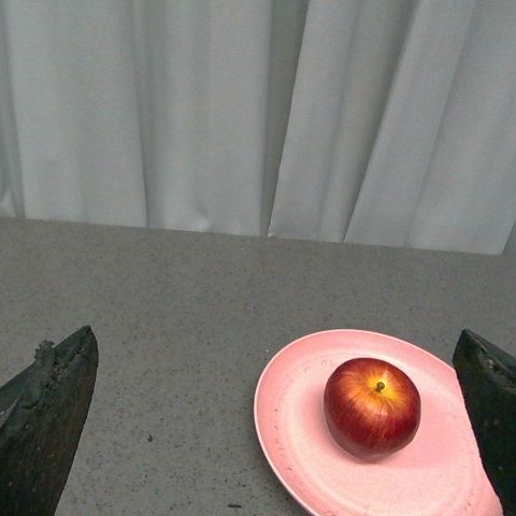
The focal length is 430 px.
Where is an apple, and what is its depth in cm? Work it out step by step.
Pixel: (373, 403)
Edge pixels: (372, 358), (372, 460)
Apparent span = 460 - 358 = 102 px
Real span: about 8.4 cm
Distance = focal length * real span / apparent span = 430 * 8.4 / 102 = 35.4 cm
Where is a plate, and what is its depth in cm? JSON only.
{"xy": [434, 477], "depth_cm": 36.8}
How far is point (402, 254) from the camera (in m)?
0.70
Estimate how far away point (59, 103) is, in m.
0.61
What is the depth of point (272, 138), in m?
0.64
